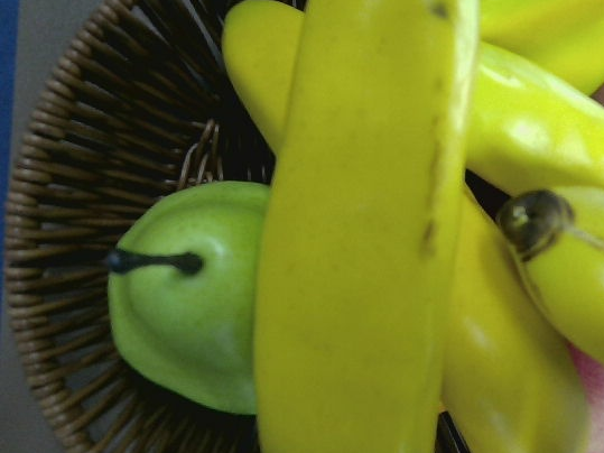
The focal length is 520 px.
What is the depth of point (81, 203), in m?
0.163
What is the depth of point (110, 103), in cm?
16.5
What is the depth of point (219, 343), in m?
0.122
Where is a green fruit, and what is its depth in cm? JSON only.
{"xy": [180, 308], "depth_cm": 11.8}
